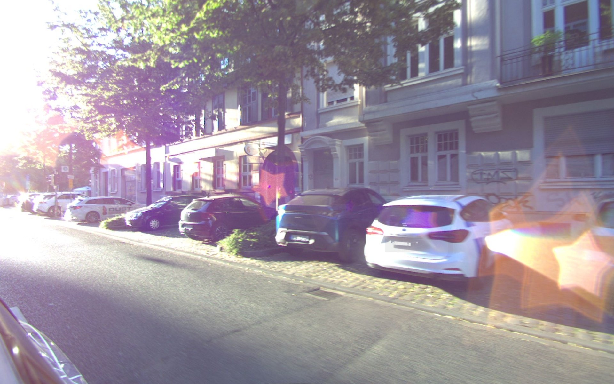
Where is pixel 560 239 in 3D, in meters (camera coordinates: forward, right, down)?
(8.99, 7.26, 1.32)

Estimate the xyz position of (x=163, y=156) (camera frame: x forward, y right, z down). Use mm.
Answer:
(25456, -11085, -2708)

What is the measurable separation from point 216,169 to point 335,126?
9798 millimetres

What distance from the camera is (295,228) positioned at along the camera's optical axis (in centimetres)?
705

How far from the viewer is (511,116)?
32.5ft

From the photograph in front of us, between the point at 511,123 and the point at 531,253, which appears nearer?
the point at 531,253

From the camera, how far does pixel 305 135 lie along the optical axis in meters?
15.3

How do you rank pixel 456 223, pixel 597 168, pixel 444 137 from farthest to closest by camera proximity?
pixel 444 137 → pixel 597 168 → pixel 456 223

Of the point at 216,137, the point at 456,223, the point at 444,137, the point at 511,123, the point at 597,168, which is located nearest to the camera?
the point at 456,223

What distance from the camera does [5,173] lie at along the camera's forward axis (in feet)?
143

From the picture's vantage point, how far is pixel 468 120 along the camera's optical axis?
35.0 ft

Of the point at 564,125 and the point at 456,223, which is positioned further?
the point at 564,125

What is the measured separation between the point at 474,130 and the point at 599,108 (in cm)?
304

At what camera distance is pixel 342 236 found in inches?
264

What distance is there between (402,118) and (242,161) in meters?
10.3

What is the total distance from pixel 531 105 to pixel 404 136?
3.98 meters

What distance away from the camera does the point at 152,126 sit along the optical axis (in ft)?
43.3

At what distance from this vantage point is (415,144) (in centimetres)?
1219

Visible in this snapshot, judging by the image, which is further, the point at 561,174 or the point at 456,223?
the point at 561,174

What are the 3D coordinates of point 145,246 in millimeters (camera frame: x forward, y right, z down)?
(10307, -5068, 1743)

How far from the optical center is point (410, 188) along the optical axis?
11.9 metres

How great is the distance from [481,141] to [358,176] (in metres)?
4.87

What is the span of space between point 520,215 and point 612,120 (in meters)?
3.25
